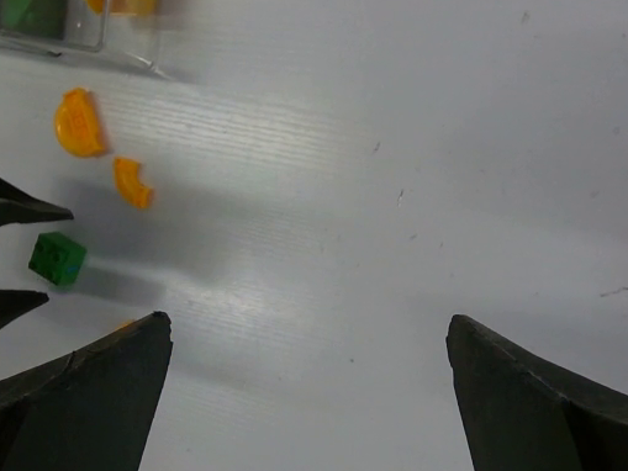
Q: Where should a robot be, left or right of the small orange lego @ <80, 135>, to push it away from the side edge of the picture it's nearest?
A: left
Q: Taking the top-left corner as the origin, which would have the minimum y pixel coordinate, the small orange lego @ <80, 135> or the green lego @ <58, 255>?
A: the small orange lego
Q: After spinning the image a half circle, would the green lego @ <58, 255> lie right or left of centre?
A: right
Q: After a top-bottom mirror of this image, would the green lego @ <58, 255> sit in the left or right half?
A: left
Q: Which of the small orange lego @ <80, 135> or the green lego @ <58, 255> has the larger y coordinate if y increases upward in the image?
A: the small orange lego
